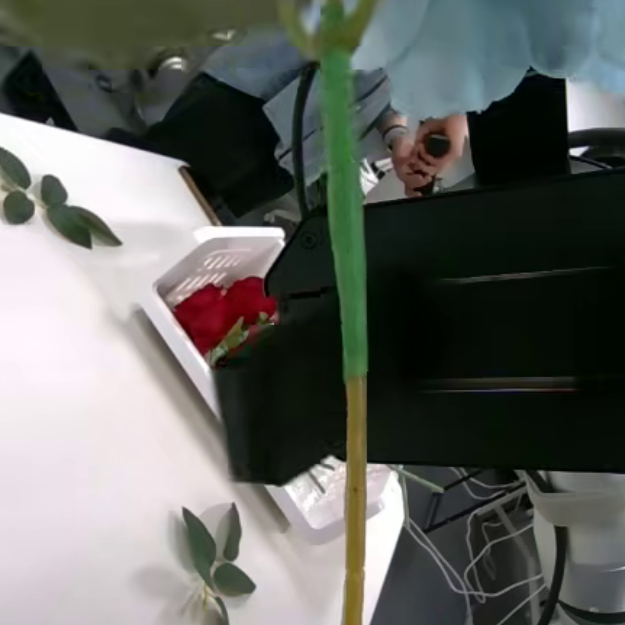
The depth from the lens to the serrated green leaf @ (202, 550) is 517 millimeters.
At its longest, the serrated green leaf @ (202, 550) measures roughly 63 millimeters.
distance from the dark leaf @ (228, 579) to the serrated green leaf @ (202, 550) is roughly 41 millimeters
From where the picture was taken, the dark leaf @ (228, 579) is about 532 millimeters away.
